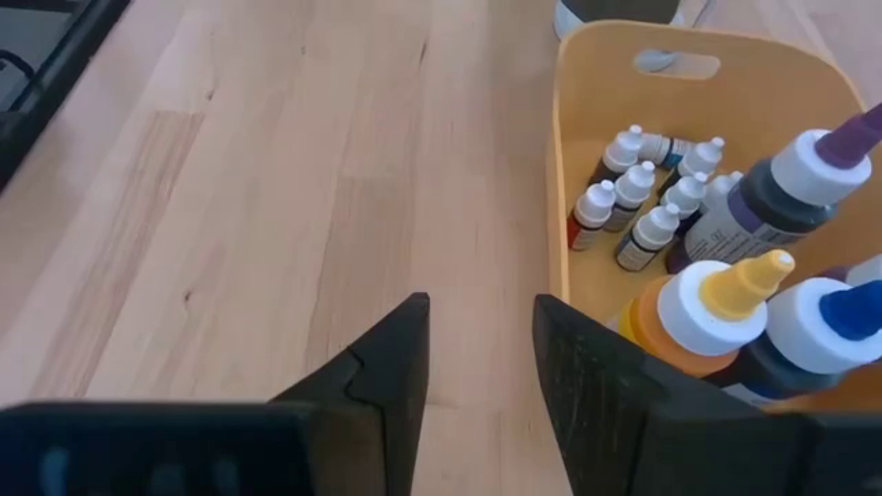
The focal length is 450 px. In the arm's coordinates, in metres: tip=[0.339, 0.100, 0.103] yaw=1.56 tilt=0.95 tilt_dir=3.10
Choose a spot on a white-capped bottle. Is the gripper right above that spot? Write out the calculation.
White-capped bottle: pixel (589, 215)
Going straight down, the gripper lands at: (458, 424)
Gap right in the picture ≈ 0.064 m
Gap up in the picture ≈ 0.092 m
Picture right, in the arm's axes = (cos(yaw), sin(yaw)) = (cos(1.56), sin(1.56)) = (0.011, 1.000)
Picture up, in the arm's axes = (-sin(yaw), cos(yaw)) = (-1.000, 0.011)
Move = gap right × picture right + gap up × picture up = 0.064 × (0.011, 1.000) + 0.092 × (-1.000, 0.011) = (-0.091, 0.065) m
Goal = tip + move = (0.339, 0.100) + (-0.091, 0.065) = (0.248, 0.165) m
Distance to move = √((-0.091)² + 0.065²) = 0.112 m
Lined up (within 0.02 m)? 0.112 ≥ 0.02, so no
